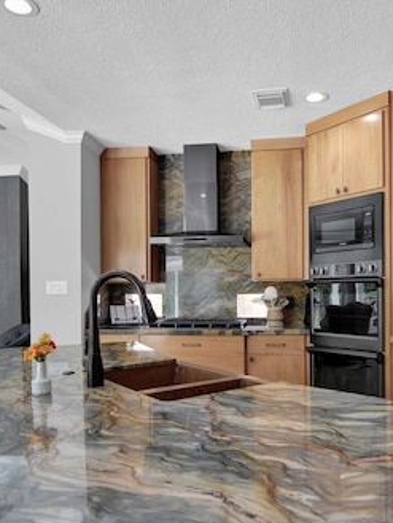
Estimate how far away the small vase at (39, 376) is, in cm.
149.9
